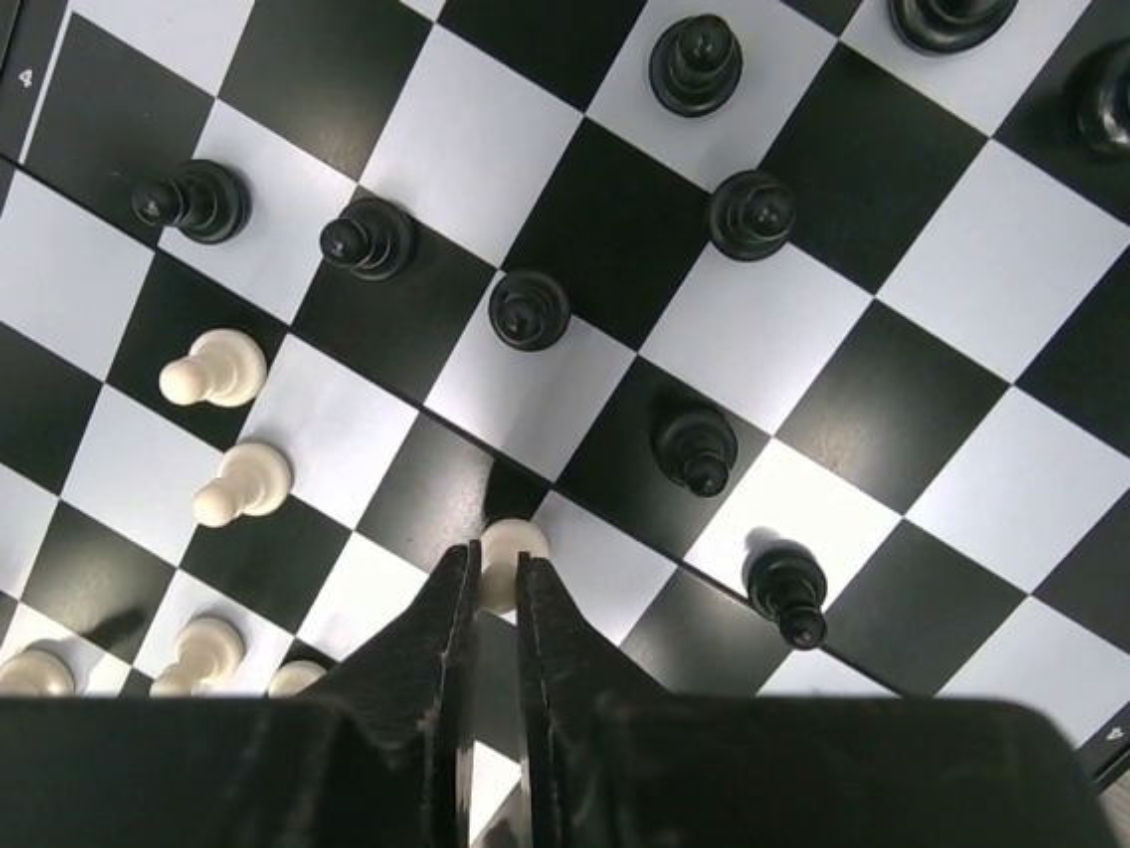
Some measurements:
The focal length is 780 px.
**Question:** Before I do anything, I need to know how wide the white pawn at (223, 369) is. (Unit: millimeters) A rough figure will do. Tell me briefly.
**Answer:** I'd put it at 14 mm.

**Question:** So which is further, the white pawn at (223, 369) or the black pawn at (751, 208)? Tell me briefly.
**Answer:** The white pawn, I'd say.

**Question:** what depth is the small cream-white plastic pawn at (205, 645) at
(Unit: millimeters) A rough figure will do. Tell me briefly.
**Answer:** Close to 175 mm.

